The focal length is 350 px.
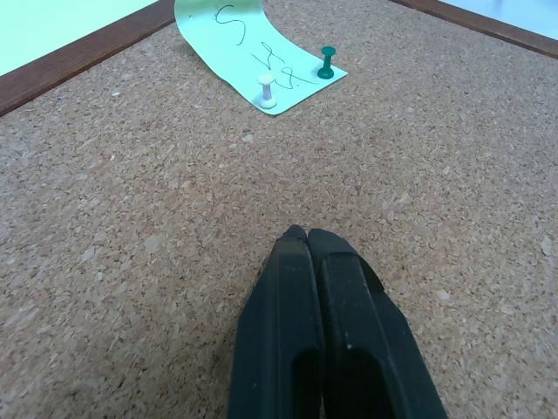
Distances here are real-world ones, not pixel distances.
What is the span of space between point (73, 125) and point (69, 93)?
2.0 cm

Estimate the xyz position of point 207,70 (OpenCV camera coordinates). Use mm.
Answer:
(-32, -64, 153)

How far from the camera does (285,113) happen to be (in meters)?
0.14

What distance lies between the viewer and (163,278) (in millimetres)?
96

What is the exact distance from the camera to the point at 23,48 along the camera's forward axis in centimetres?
14.8

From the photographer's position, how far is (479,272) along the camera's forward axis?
0.11m

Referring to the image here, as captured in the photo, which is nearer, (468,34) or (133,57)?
(133,57)

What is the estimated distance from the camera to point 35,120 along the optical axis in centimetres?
12.6

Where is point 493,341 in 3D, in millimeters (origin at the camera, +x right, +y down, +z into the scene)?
(60, 36, 94)

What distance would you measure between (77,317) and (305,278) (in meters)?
0.06

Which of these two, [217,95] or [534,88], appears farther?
[534,88]

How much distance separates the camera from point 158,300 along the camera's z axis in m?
0.09

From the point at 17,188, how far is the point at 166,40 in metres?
0.10

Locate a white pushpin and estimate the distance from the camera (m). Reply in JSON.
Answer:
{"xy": [266, 90], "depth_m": 0.139}

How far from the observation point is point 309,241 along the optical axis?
0.305ft

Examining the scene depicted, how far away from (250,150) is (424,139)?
0.07 meters

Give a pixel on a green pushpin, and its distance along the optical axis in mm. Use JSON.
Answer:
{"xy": [327, 64], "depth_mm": 156}

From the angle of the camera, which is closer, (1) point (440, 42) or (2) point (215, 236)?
(2) point (215, 236)

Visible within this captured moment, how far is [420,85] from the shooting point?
0.532 ft
